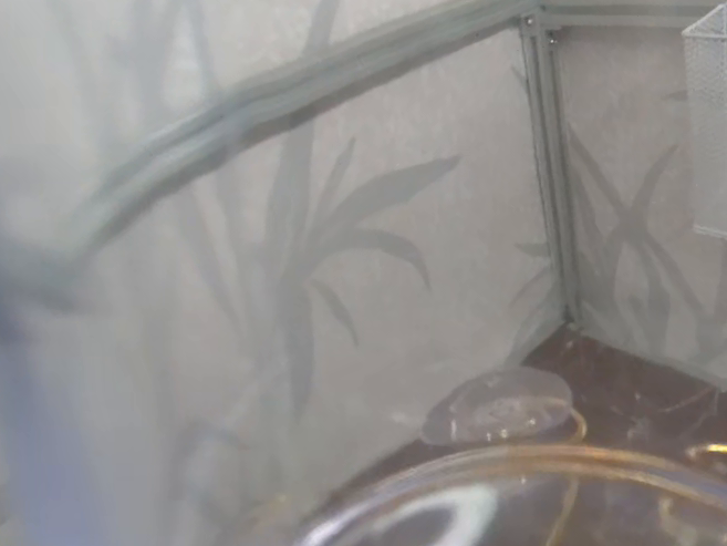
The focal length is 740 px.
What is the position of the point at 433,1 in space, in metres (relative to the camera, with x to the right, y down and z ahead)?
(0.075, -0.245, 0.755)

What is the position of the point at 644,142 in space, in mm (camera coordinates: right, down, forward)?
(266, -116, 674)

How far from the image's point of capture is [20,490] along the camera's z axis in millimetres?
645

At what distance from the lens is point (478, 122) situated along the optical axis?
0.733 metres

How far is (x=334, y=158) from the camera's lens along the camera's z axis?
26.51 inches

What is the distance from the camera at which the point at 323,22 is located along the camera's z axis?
2.439ft

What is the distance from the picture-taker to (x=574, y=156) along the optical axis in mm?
722

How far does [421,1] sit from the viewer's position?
0.758 m

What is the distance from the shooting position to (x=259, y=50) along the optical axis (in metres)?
0.695

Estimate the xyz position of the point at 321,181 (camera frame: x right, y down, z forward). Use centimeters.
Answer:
(-2.8, -6.9, 65.3)

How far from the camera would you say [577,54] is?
0.686 metres

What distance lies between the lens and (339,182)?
2.203 feet
